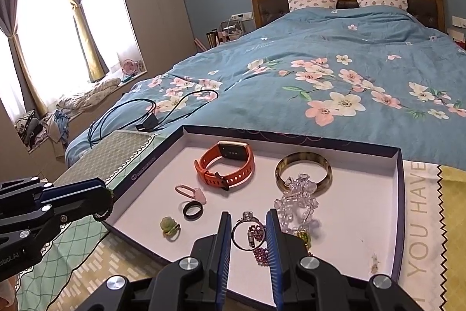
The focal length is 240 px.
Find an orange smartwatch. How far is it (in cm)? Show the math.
Pixel: (238, 151)
Edges: (204, 181), (250, 147)
Apparent size = √((250 - 204)² + (181 - 147)²) = 57 px
Physical size ≈ 6.7 cm
Depth = focal length × physical size / apparent size = 240 × 6.7 / 57 = 28.2 cm
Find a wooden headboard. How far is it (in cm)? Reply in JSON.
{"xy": [270, 4], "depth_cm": 191.1}
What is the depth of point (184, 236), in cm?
22.7
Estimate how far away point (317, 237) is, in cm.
19.7
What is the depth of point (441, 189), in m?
0.192
